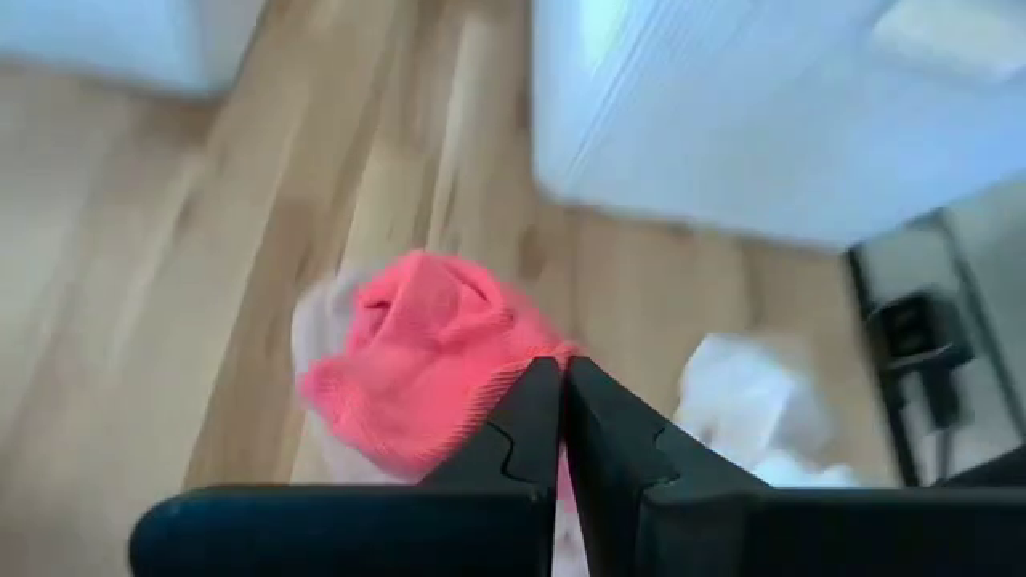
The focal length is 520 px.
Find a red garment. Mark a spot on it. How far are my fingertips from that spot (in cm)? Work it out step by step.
Where the fingertips would meet: at (564, 383), depth ≈ 11.0 cm
Red garment: at (451, 334), depth ≈ 12.1 cm
Ahead = object depth − fingertip depth = 12.1 − 11.0 = 1.1 cm
Right of the fingertips ≈ -2.5 cm
Down from the fingertips ≈ -0.9 cm
Straight-line distance = √(ahead² + right² + down²) = √(1.1² + (-2.5)² + (-0.9)²) = 2.9 cm
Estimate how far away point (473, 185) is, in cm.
33.2
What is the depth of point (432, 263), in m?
0.128
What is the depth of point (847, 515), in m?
0.035
